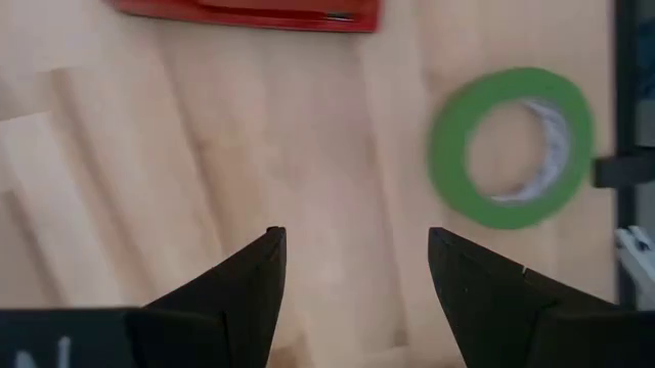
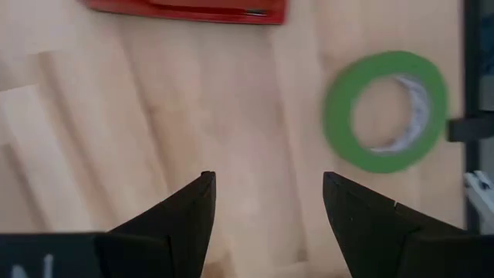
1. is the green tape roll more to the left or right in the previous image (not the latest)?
Right.
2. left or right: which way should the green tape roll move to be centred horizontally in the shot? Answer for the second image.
Left.
